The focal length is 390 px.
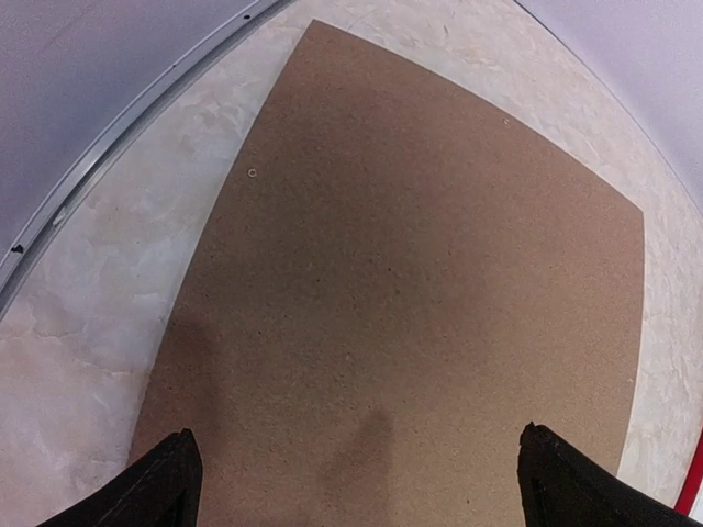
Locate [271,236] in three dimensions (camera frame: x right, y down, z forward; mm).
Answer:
(-36, -12, 173)

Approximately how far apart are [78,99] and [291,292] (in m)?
0.149

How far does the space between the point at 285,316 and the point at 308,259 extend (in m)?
0.028

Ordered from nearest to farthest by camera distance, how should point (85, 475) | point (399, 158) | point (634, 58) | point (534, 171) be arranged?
point (85, 475)
point (399, 158)
point (534, 171)
point (634, 58)

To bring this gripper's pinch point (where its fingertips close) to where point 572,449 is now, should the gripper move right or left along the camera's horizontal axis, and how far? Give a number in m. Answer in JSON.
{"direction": "right", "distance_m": 0.050}

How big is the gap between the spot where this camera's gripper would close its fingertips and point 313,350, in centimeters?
7.7

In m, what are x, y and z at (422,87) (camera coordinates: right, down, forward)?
(0.043, -0.108, 0.218)

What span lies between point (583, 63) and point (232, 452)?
436 millimetres

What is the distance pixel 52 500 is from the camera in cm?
11.8

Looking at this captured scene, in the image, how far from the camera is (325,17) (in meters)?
0.214

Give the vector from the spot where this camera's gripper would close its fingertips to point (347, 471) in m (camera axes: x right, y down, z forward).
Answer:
(-0.003, 0.044, 0.066)

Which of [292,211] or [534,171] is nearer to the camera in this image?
[292,211]

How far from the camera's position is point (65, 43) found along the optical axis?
5.07 inches

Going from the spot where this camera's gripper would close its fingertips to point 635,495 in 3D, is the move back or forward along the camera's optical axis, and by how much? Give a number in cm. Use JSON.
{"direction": "back", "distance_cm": 4.2}

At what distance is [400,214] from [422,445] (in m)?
0.115

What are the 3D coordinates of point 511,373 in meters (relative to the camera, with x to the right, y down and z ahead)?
(0.087, 0.060, 0.196)

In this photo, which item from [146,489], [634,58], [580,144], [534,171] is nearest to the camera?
[146,489]

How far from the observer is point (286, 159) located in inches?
7.19

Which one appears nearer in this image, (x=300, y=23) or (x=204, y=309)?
(x=204, y=309)

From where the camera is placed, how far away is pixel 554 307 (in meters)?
0.215

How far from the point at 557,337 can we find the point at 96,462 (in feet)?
0.839

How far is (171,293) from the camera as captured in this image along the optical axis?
0.156 metres

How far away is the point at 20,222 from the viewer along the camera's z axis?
140mm

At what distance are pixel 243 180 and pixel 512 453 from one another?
0.203 meters

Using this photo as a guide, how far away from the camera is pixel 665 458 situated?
0.234 meters

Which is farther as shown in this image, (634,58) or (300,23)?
(634,58)

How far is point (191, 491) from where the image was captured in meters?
0.086
